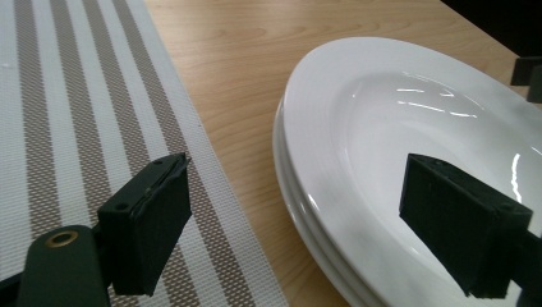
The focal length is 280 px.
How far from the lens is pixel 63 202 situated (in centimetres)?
13.3

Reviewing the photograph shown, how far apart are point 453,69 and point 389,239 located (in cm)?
16.9

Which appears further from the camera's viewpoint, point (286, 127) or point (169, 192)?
point (286, 127)

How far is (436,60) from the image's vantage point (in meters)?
0.210

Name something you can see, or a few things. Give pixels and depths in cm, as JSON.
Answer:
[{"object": "placemat", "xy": [77, 128], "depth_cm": 15.7}, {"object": "plates", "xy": [395, 128], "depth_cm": 19.3}]

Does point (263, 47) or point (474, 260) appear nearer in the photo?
point (474, 260)

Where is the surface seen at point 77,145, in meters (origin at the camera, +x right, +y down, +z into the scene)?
(-0.106, -0.004, 0.152)

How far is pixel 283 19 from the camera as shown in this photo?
29.6cm

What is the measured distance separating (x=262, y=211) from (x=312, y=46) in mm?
193

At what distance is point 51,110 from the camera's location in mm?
160

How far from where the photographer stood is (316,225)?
109mm

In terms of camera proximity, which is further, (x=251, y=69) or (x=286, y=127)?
(x=251, y=69)

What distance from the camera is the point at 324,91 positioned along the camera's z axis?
15.4cm

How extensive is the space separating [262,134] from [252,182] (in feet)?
0.126

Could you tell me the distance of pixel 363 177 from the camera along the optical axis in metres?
0.162

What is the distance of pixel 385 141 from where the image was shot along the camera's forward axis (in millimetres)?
184

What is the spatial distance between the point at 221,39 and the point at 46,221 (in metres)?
0.187

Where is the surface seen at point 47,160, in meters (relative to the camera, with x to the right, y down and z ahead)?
(-0.116, 0.004, 0.143)
